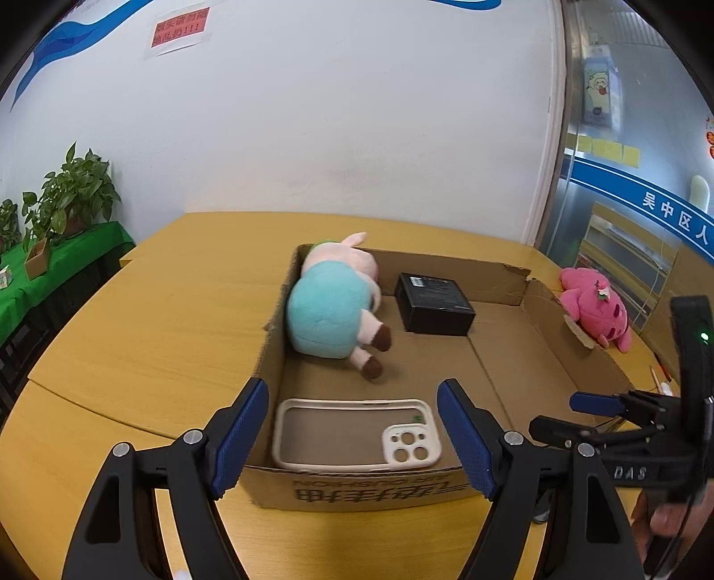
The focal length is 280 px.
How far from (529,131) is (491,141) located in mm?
188

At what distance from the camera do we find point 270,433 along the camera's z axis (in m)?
0.22

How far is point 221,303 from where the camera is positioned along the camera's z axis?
0.39m

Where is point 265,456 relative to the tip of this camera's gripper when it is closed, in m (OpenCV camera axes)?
(-0.074, 0.092, 0.069)

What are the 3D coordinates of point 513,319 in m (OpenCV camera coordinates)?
(0.292, 0.023, 0.438)

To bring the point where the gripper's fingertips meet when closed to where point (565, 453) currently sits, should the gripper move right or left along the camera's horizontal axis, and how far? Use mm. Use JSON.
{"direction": "right", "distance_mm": 70}

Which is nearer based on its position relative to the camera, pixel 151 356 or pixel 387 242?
pixel 151 356

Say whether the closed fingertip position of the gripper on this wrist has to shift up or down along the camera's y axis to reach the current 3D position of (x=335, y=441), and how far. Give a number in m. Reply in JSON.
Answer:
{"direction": "down", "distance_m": 0.088}

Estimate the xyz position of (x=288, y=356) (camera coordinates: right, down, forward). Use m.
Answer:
(-0.076, 0.058, 0.311)

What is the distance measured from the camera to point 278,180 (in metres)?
0.79

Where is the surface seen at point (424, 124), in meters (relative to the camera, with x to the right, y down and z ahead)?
(0.225, -0.578, 0.712)

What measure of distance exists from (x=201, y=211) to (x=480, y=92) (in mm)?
1048

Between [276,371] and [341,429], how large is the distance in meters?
0.08

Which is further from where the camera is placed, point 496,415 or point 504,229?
point 504,229

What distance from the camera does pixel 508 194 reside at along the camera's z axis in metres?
0.85

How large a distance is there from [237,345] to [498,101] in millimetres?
1047

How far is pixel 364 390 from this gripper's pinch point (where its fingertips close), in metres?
0.16

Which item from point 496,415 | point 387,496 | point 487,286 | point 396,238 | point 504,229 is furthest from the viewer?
point 504,229

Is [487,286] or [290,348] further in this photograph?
[487,286]

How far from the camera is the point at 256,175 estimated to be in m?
0.77

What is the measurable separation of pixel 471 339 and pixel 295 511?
0.33 m

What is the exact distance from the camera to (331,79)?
61.5cm

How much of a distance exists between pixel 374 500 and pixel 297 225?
698 mm

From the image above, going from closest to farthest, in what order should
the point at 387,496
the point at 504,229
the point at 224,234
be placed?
the point at 387,496 < the point at 224,234 < the point at 504,229

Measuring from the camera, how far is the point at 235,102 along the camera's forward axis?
2.042 feet

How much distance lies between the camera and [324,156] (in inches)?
29.93

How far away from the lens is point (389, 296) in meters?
0.45
